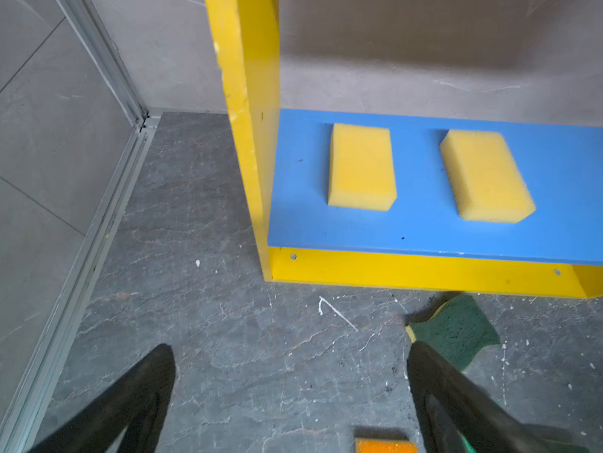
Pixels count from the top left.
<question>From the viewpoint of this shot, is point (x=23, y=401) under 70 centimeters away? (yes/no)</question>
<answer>yes</answer>
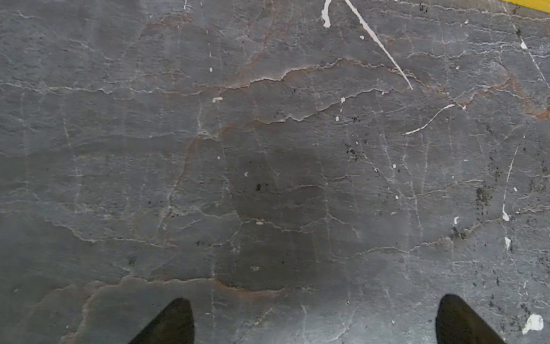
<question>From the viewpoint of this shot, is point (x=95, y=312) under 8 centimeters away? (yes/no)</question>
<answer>no</answer>
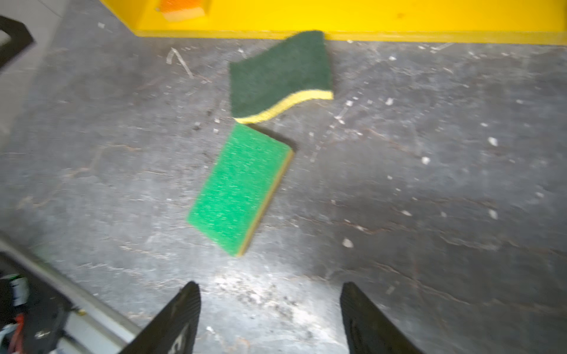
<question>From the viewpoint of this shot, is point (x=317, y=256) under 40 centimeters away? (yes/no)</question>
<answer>yes</answer>
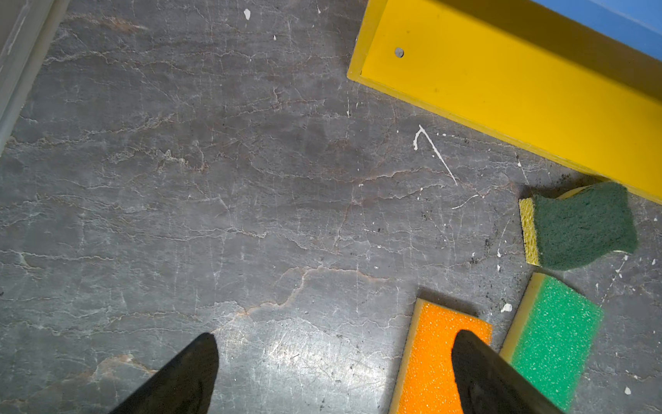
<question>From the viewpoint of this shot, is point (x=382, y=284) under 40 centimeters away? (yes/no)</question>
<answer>yes</answer>
